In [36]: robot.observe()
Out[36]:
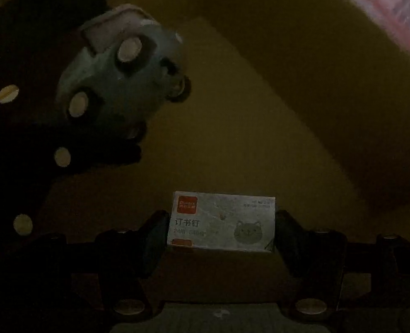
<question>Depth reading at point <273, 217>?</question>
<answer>About 14.1 cm.</answer>
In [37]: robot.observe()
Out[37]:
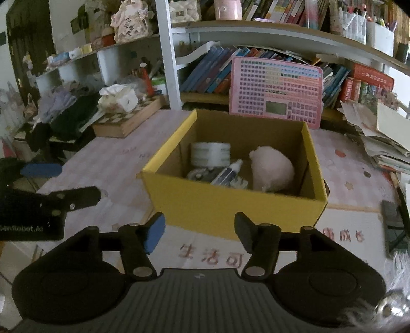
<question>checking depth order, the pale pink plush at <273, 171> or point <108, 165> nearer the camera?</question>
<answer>The pale pink plush at <273, 171> is closest.</answer>
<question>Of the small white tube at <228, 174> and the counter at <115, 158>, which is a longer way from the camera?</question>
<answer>The counter, I'd say.</answer>
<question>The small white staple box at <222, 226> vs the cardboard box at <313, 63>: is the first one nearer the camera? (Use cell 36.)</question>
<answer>Yep</answer>
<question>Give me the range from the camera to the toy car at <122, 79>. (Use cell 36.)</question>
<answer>Close to 11.3 cm.</answer>
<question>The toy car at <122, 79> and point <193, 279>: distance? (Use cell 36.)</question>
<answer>About 12.9 cm, straight-line.</answer>
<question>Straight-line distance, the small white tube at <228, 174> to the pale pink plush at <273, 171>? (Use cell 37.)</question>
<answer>Close to 8.4 cm.</answer>
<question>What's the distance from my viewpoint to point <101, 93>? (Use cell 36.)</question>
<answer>Estimated at 11.4 cm.</answer>
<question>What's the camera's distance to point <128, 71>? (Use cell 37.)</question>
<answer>About 93.7 cm.</answer>
